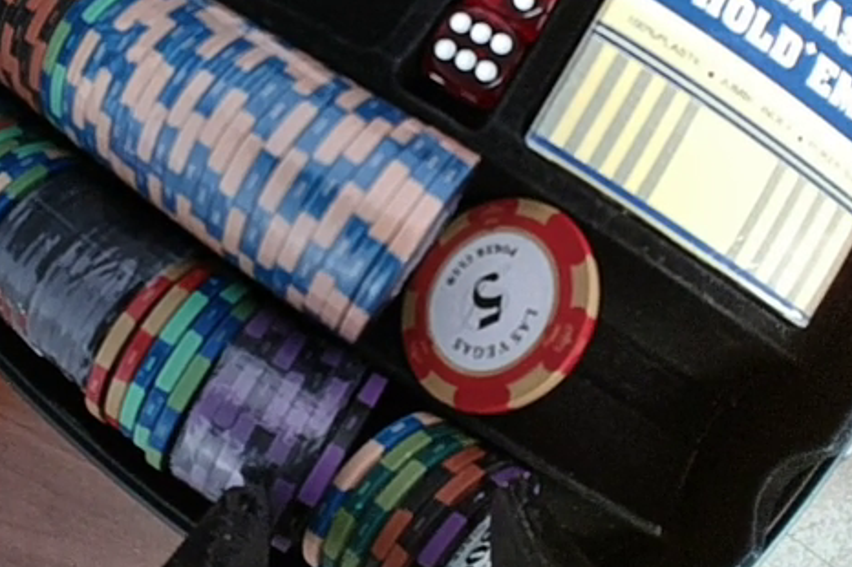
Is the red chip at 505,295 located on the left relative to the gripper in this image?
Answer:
no
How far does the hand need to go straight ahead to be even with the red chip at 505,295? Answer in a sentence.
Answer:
For the fingertips to be even with the red chip at 505,295, the arm must advance 1.0 inches.
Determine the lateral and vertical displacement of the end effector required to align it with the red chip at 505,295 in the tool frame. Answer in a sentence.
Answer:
To center the red chip at 505,295 on the tool axis, the gripper moves 0.9 inches to the right and 1.1 inches up.
